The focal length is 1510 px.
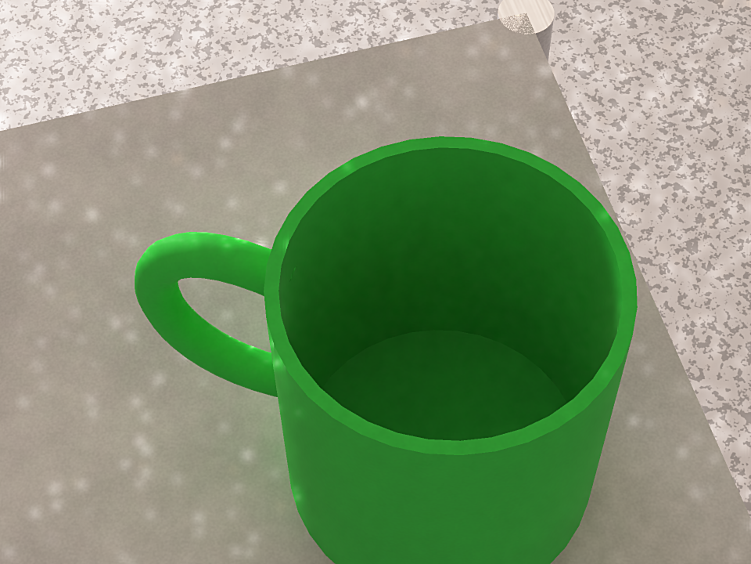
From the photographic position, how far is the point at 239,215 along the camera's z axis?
412mm

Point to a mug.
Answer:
[425, 347]

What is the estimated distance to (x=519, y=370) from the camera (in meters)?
0.381

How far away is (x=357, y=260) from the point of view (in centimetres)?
34.8

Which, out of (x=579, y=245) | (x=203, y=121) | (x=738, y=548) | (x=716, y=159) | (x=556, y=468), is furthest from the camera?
(x=716, y=159)

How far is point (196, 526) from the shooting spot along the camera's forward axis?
365 mm

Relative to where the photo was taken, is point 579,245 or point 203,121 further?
point 203,121

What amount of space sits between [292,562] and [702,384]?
796mm

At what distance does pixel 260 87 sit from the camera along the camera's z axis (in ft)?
1.431

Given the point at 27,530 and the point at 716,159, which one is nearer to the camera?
the point at 27,530

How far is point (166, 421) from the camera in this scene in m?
0.380

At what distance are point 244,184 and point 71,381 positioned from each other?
0.074 m

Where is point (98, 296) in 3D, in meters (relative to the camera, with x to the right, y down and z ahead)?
(-0.073, 0.004, 0.399)

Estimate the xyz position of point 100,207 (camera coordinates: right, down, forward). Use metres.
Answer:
(-0.076, -0.020, 0.414)

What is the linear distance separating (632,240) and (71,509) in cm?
86.1

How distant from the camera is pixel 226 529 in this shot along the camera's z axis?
0.364m

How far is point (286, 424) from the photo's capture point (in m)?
0.325

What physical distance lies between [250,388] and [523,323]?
2.71 inches
